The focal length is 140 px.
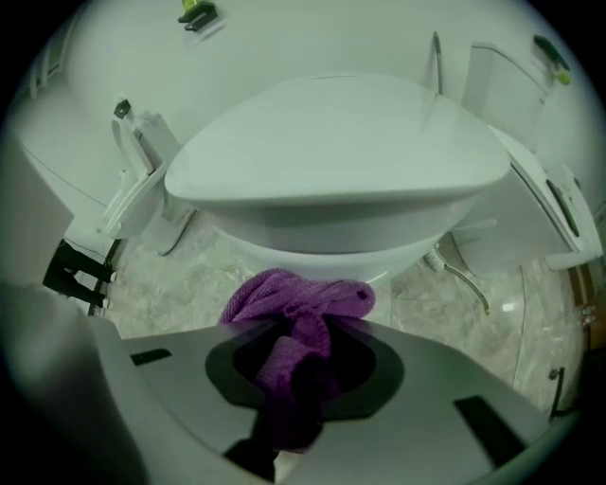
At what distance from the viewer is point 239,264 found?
60.4 centimetres

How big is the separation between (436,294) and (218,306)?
0.836m

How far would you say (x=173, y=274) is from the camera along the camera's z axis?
0.643m

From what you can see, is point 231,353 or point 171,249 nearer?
point 231,353

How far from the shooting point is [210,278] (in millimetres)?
589

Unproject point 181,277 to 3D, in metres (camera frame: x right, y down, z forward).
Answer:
(-0.675, 0.186, 0.623)

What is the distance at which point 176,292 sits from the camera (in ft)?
1.900

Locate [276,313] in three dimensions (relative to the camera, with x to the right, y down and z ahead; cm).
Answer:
(-2.1, 5.0, 9.4)

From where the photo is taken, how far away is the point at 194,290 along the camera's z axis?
57.0 centimetres

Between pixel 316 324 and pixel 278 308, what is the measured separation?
0.093 ft

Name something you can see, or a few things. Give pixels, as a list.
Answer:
- toilet [330,170]

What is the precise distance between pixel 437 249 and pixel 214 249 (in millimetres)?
986

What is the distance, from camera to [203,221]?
0.822 m

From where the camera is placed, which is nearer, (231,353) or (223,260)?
(231,353)

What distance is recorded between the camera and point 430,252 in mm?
420

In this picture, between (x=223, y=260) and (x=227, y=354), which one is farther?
(x=223, y=260)

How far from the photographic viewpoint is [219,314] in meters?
0.498

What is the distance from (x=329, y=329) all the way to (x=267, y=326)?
4.0 centimetres
